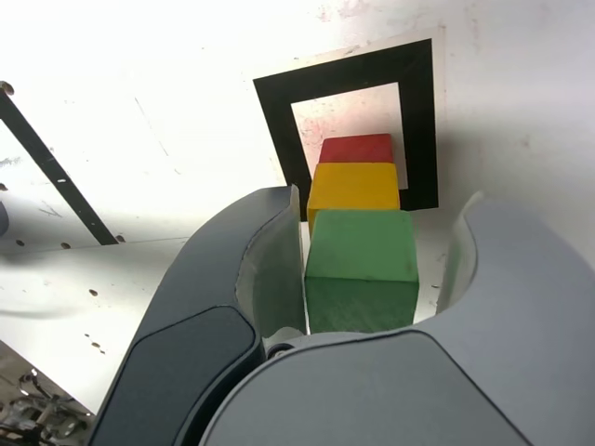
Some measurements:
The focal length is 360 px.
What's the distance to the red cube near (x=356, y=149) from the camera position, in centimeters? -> 20.4
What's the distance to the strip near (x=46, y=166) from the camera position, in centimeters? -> 27.8
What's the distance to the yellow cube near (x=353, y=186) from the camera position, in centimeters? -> 17.0
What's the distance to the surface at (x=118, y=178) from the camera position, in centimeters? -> 27.3
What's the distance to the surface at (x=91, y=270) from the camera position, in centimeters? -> 35.6
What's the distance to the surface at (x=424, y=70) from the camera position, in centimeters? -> 19.0
